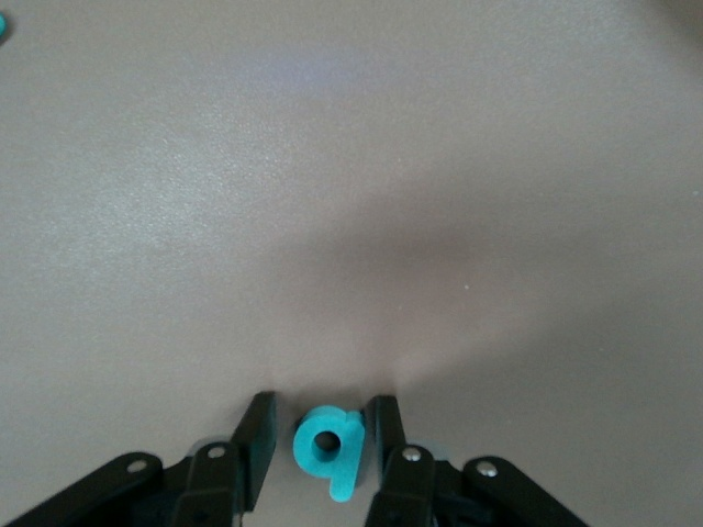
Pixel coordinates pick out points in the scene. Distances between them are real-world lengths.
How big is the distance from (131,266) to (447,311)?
11.4cm

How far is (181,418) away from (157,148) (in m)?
0.099

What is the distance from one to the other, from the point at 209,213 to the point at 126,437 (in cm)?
9.1

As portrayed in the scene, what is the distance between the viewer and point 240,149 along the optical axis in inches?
5.76

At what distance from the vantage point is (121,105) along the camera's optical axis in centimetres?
14.5

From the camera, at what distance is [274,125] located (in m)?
0.145

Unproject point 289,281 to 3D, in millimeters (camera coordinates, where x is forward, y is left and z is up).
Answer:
(151, 23, -6)

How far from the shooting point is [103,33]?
0.143 metres

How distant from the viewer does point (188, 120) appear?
0.477 ft

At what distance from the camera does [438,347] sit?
0.501 ft

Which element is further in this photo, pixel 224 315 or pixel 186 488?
pixel 224 315

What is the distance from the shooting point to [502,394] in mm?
154

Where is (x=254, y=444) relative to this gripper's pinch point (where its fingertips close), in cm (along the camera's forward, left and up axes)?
(-3.2, 2.0, 0.4)

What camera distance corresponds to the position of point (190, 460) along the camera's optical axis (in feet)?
0.386

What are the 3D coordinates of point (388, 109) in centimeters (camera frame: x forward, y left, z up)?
(14.3, -1.1, 5.3)

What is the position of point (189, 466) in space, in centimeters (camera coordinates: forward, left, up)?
(11.5, 4.5, -5.5)

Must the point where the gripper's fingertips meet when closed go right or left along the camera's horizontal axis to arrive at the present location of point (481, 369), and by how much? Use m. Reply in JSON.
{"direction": "right", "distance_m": 0.057}

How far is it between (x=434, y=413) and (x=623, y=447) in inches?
2.79

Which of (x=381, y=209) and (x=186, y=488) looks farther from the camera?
(x=381, y=209)

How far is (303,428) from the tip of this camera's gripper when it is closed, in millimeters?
16

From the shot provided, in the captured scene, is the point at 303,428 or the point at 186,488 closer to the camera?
the point at 186,488

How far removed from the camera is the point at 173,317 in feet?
0.504

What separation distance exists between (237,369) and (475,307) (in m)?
0.089

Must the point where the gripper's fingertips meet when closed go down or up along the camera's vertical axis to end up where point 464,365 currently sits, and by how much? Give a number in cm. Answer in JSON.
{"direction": "up", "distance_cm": 2.4}

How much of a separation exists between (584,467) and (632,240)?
0.278 feet
